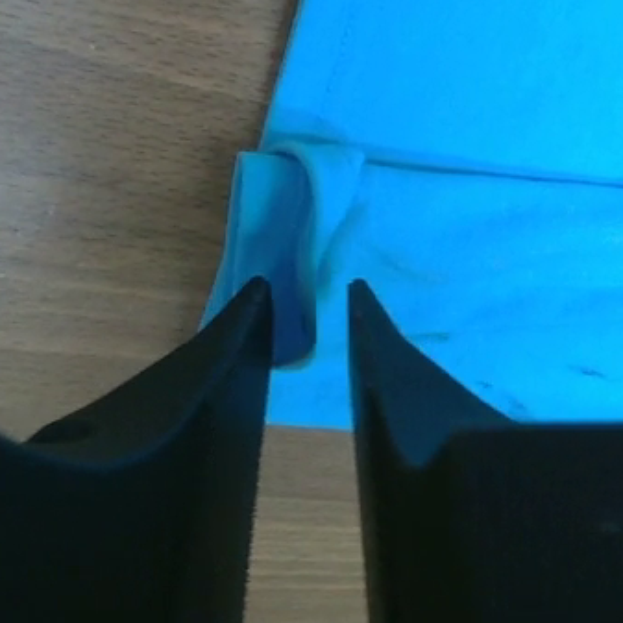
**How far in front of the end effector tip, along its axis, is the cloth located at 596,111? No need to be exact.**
about 2 in

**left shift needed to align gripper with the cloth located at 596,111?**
no

